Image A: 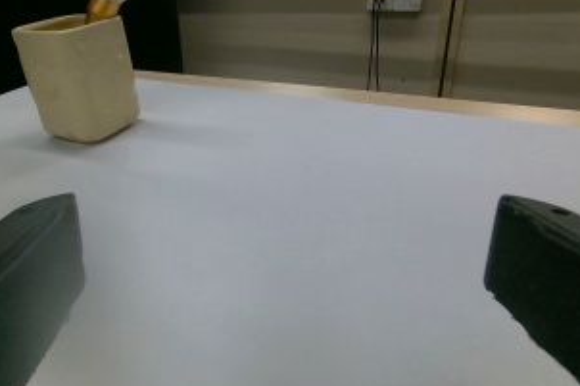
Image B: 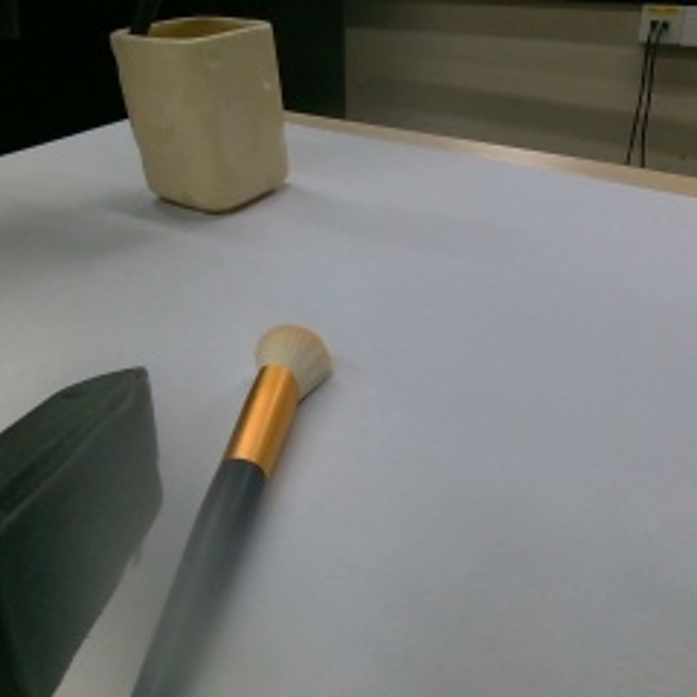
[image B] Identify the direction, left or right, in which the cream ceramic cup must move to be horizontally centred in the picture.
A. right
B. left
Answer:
A
